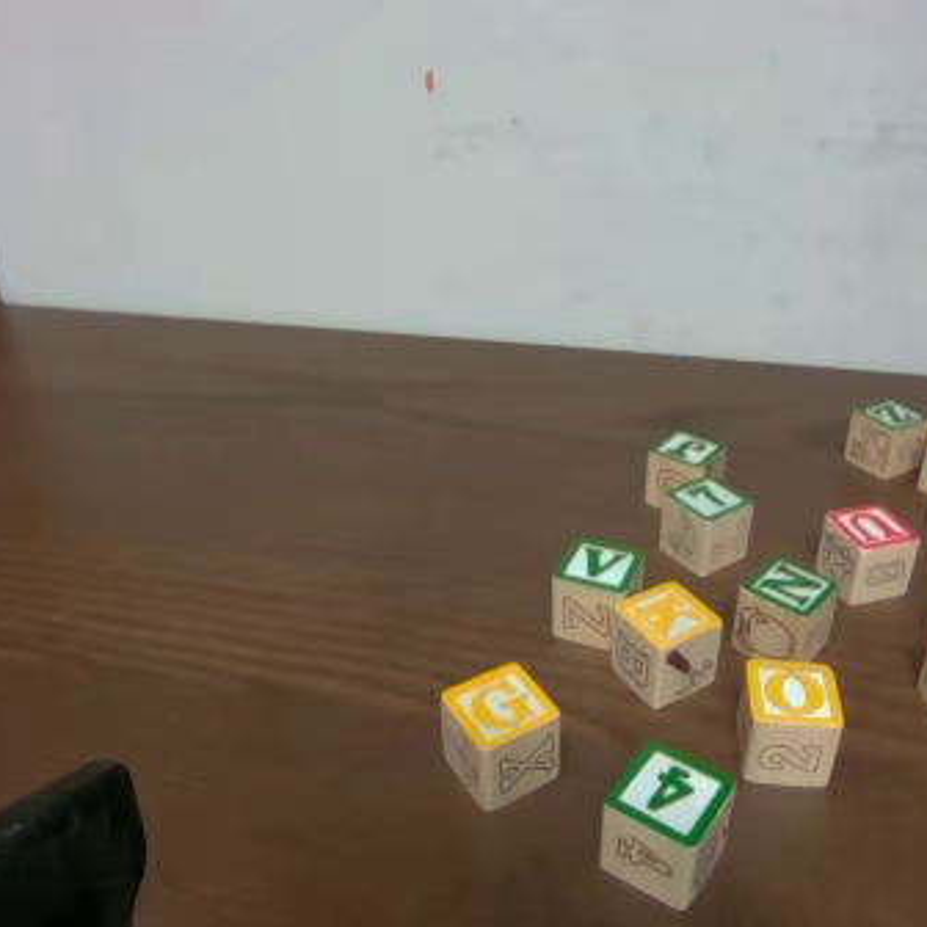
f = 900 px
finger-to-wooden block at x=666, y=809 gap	18 cm
